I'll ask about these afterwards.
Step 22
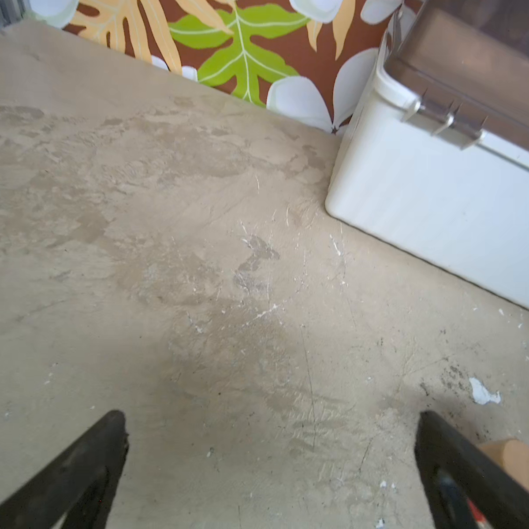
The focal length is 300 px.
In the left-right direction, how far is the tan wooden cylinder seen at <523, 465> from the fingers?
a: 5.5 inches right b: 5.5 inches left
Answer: a: 5.5 inches right
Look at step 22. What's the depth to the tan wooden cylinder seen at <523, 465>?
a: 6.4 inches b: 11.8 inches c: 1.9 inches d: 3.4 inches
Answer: a: 6.4 inches
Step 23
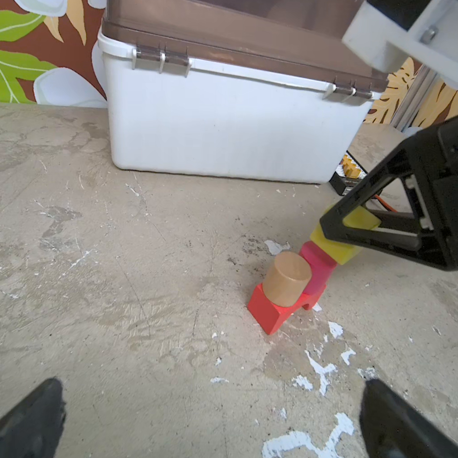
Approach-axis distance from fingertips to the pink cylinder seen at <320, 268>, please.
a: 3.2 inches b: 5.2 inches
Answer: b: 5.2 inches
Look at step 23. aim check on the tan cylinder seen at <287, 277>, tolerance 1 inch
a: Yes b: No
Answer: b: No
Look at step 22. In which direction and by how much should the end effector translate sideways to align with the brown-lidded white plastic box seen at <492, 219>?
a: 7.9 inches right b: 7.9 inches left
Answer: a: 7.9 inches right
